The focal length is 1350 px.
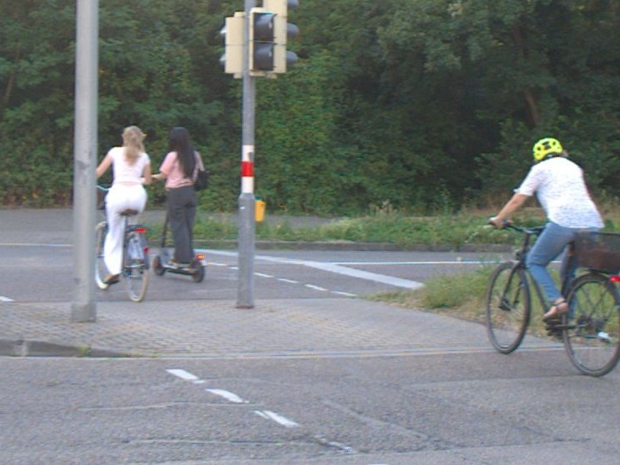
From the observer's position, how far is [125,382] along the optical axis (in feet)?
29.2

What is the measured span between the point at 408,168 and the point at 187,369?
88.8 ft

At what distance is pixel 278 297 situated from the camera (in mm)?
14830

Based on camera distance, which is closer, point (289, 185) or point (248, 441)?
point (248, 441)

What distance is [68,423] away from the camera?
7640mm

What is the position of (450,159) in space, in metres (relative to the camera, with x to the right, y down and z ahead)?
(3.62, -1.80, 35.44)

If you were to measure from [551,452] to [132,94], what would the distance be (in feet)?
82.7

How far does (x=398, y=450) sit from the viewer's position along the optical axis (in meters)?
7.40

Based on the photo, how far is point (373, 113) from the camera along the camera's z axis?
113 feet

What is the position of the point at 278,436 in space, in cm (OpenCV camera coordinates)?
(-18, 106, 755)

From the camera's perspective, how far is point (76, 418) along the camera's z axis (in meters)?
7.75

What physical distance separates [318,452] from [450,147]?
3200 cm

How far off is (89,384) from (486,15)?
71.7 feet

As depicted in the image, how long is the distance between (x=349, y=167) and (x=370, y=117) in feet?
7.81

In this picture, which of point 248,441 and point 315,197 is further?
point 315,197

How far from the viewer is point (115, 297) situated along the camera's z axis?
46.2 ft

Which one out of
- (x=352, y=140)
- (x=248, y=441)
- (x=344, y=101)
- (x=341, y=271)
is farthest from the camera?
(x=344, y=101)

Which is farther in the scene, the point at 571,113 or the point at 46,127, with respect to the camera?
the point at 571,113

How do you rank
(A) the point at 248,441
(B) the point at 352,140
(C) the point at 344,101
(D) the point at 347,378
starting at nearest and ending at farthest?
(A) the point at 248,441, (D) the point at 347,378, (B) the point at 352,140, (C) the point at 344,101

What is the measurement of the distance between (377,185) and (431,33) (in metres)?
5.29

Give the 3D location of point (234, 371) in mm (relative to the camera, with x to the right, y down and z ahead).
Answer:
(-532, 923, 9537)

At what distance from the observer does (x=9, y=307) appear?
12380mm

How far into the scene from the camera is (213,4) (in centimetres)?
3378
